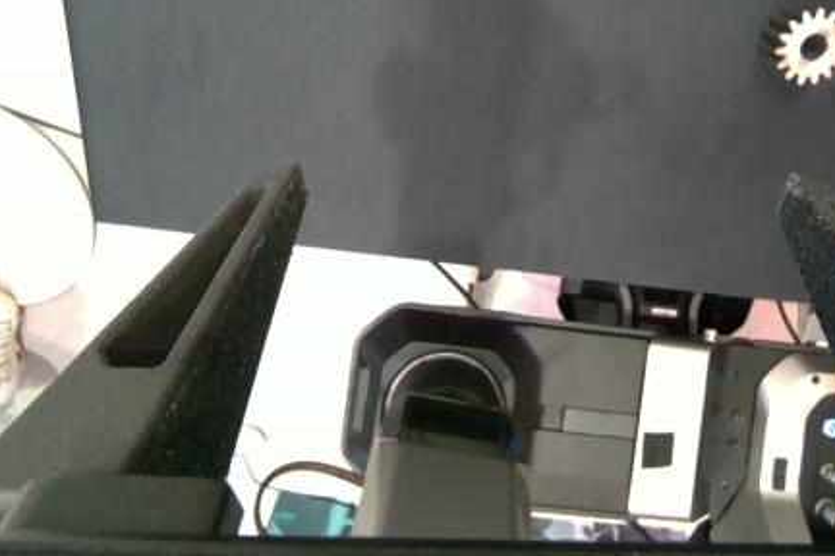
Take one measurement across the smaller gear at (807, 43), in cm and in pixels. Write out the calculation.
True size ≈ 4.1 cm
Opposite edges: (802, 13), (815, 83)
Size in pixels = √((815 - 802)² + (83 - 13)²) = 71 px
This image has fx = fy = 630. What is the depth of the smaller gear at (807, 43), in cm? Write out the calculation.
Distance from the camera = focal length × true size / size in pixels = 630 × 4.1 / 71 = 36.4 cm
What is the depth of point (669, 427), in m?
0.50
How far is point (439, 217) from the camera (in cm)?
41.5
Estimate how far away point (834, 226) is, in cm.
10.6
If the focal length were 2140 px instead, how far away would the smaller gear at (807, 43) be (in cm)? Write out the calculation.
Distance from the camera = focal length × true size / size in pixels = 2140 × 4.1 / 71 = 123.6 cm
